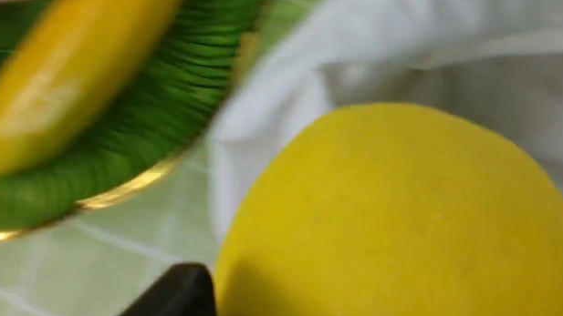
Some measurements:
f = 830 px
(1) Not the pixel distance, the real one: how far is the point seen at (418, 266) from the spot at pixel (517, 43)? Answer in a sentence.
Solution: The point seen at (418, 266) and the spot at pixel (517, 43) sit about 178 millimetres from each other.
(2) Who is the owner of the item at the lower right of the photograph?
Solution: The photograph does not show who owns it, so I cannot tell.
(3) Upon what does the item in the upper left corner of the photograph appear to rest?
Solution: On a green, gold-rimmed plate
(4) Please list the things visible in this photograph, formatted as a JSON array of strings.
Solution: ["large rounded yellow object", "elongated yellow object", "green plate with a gold rim", "crumpled white material", "pale green surface with light lines", "black gripper tip"]
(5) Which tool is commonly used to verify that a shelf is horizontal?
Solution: A spirit level
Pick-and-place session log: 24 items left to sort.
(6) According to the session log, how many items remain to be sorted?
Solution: 24 items
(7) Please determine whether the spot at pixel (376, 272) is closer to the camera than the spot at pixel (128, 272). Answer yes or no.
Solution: Yes.
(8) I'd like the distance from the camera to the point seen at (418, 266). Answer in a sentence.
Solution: The image puts the point seen at (418, 266) at a depth of 105 millimetres.
